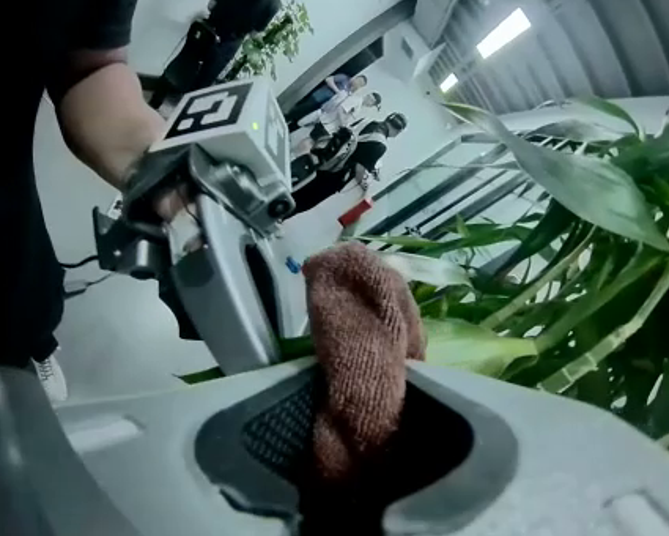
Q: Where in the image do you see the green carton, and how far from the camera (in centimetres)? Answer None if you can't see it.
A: None
Q: Please give distance of the spot at pixel (158, 199) from the spot at pixel (428, 390).
A: About 16.2 cm
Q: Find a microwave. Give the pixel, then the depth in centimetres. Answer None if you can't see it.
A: None
Q: Find the brown knitted cloth. Give the pixel, then the depth in centimetres. Answer None if you can't see it.
A: (361, 335), 8.4 cm
Q: How much distance separates the camera from the spot at pixel (377, 428)?
A: About 7.8 cm
